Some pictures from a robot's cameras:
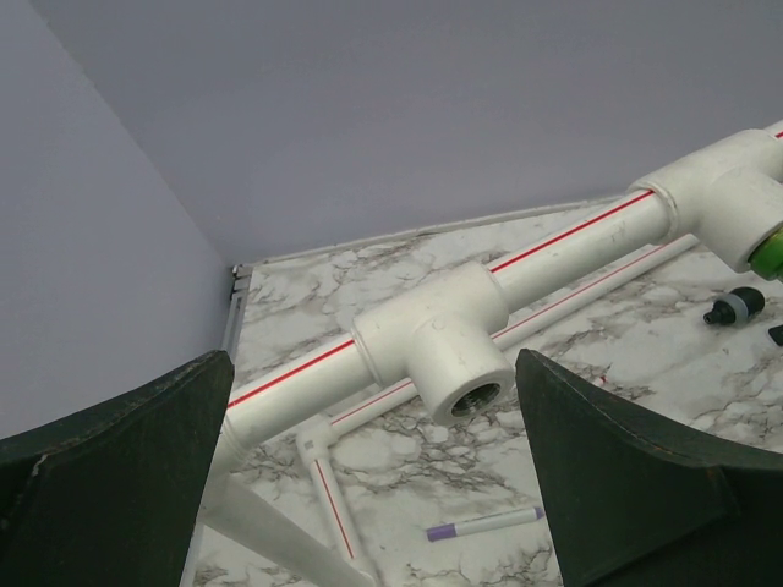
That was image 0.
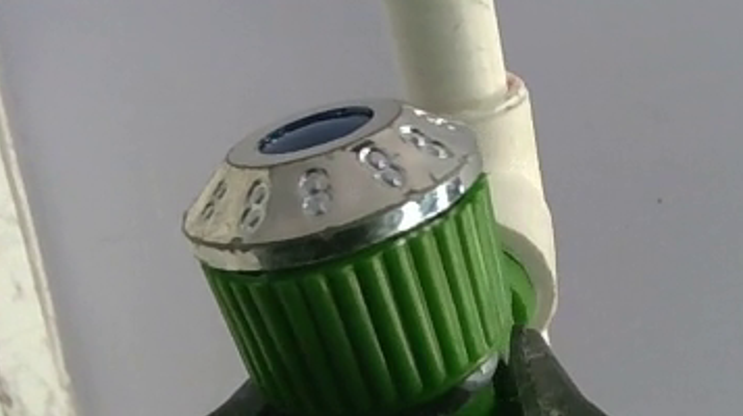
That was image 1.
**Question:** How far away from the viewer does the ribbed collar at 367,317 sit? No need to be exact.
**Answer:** 0.09 metres.

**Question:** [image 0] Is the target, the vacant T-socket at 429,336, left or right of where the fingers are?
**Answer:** Right.

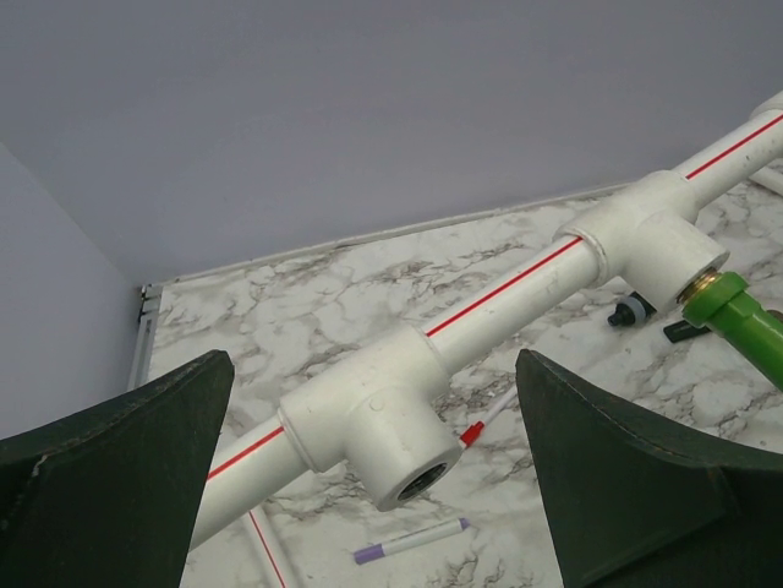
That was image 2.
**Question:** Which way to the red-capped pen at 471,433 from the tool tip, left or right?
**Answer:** Right.

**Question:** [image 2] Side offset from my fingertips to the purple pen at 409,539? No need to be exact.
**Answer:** Right: 0.02 metres.

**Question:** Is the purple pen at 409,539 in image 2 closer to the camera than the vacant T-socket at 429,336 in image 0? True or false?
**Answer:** False.

